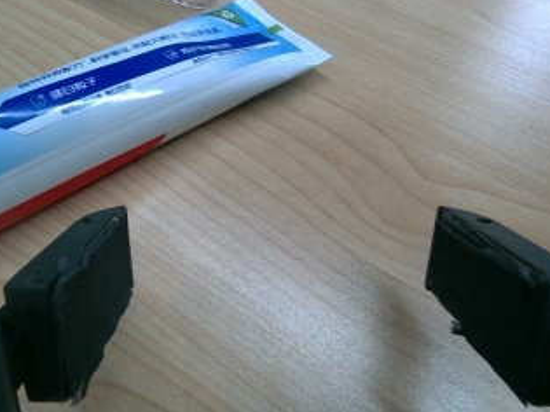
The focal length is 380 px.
Question: Please report the distance between the lens and the tube at (67,117).
Answer: 11.3cm

Question: How much distance separates the camera from the surface at (4,18)?
Answer: 18.5cm

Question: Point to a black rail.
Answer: I can't find the black rail in this picture.

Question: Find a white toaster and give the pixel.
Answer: The camera can't see the white toaster from here.

